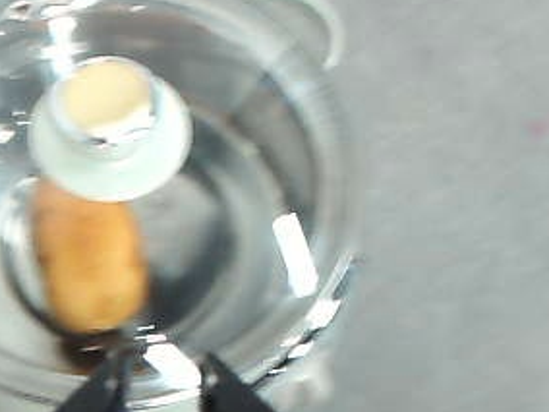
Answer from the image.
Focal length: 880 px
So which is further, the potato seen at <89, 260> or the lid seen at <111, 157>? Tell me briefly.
The potato is the farther one.

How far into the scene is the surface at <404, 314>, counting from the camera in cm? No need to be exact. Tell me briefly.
It's 55 cm away.

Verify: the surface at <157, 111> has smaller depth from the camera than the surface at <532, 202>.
Yes.

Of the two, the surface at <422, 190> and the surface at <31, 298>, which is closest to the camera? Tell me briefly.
The closer one is the surface at <31, 298>.

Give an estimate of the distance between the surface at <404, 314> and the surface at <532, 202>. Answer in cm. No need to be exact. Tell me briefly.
That's roughly 12 cm.

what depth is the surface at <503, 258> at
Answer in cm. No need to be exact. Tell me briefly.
Roughly 58 cm.

